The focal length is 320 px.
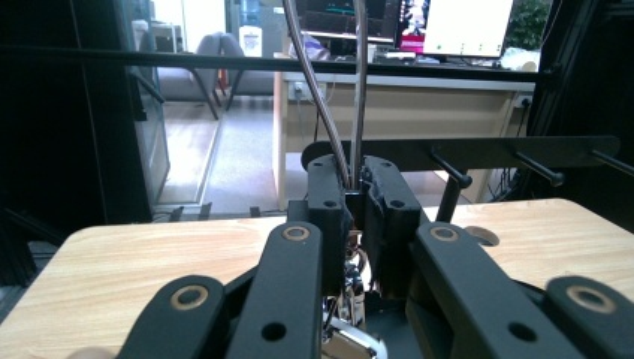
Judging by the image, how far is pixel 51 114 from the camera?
0.998 m

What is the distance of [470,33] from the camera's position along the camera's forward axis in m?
1.778

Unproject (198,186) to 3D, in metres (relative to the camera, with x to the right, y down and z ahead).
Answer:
(-0.675, 0.042, 1.861)

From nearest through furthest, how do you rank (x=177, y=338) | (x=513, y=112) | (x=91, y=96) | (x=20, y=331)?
(x=177, y=338) < (x=20, y=331) < (x=91, y=96) < (x=513, y=112)

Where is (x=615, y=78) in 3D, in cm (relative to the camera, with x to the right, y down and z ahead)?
(111.4, -37.3, 119.5)

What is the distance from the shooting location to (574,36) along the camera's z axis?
1.200m

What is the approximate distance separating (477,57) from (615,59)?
28.71 inches

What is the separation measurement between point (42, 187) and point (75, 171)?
12.8 centimetres

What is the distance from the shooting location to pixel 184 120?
117.20 inches

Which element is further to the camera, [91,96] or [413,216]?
[91,96]

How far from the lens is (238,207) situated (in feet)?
5.581

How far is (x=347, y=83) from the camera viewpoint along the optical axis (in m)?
1.451

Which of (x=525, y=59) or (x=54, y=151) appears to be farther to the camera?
(x=525, y=59)

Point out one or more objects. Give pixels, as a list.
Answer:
- utensil (359, 90)

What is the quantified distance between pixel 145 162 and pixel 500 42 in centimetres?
195.3

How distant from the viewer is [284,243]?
7.0 cm

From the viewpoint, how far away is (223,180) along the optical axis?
6.408 feet

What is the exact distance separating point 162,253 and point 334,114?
3.992 feet
